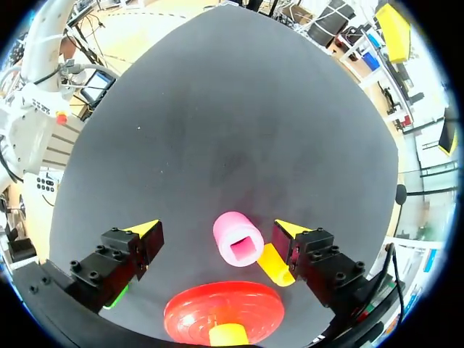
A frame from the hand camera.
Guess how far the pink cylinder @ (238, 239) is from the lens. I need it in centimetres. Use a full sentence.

Seen from the camera, the pink cylinder @ (238, 239) lies at a depth of 10.2 cm.

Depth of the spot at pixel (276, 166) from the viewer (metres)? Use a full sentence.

From the viewpoint of this photo, the spot at pixel (276, 166) is 0.162 m away.

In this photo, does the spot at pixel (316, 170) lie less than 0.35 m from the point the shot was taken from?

Yes

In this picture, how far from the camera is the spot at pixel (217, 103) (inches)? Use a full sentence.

The distance between the lens and the spot at pixel (217, 103) is 6.4 in.

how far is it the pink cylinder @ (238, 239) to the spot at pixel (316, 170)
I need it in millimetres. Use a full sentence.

The 3D distance between the pink cylinder @ (238, 239) and the spot at pixel (316, 170) comes to 135 mm.

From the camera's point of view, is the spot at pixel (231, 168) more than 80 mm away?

Yes

